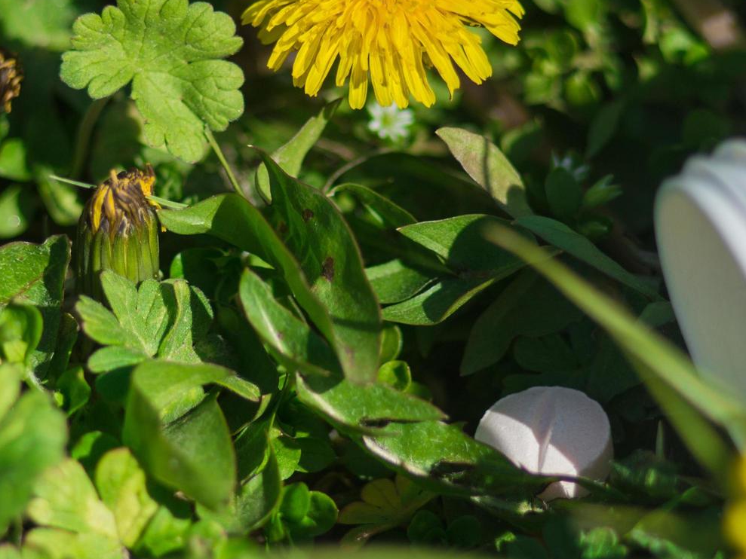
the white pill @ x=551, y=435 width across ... 12 millimetres
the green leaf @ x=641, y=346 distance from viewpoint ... 133 millimetres
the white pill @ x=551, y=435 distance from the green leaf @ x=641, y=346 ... 32 millimetres
